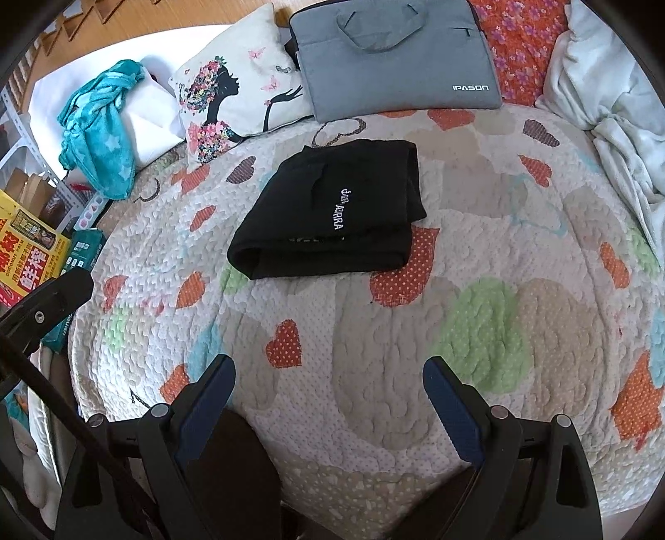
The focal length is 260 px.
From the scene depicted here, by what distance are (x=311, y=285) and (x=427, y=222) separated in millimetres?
135

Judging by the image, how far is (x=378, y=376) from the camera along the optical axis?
0.189 meters

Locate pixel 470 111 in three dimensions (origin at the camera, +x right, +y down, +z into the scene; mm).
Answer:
(257, -316, 331)

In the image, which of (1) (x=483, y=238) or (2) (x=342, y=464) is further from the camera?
(1) (x=483, y=238)

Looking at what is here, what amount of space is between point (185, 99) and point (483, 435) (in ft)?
2.557

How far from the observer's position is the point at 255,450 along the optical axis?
0.188 m

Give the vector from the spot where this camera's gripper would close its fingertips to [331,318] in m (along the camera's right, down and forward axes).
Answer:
(0.002, -0.006, 0.097)

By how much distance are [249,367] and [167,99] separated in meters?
0.852

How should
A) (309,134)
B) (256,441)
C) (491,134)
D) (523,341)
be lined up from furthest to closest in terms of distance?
(309,134)
(491,134)
(256,441)
(523,341)

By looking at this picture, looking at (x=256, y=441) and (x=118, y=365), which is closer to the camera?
(x=256, y=441)

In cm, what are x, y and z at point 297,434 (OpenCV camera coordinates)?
(-2.7, 12.7, 18.9)

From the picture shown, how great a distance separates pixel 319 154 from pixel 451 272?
21.0 cm

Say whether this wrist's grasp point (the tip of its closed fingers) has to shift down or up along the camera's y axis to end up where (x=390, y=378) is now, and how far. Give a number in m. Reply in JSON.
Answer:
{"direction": "down", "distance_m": 0.036}

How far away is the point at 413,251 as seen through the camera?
23.4 centimetres

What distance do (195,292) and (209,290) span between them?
0.030 metres

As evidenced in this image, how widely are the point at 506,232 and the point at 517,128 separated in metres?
0.259

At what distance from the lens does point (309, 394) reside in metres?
0.201

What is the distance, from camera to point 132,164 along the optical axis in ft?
1.806

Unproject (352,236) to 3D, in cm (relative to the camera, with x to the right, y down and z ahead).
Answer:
(2.1, -4.4, 22.5)

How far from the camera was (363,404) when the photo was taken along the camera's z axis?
182 mm

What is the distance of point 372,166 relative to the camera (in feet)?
0.826

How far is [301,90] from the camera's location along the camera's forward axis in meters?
0.419

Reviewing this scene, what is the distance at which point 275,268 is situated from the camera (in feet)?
0.865

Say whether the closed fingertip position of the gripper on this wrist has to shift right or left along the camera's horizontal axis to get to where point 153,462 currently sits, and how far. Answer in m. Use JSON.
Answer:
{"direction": "left", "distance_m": 0.047}

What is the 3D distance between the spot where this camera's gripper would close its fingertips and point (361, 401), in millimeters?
81

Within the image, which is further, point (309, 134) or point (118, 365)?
point (309, 134)

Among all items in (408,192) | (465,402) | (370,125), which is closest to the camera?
(465,402)
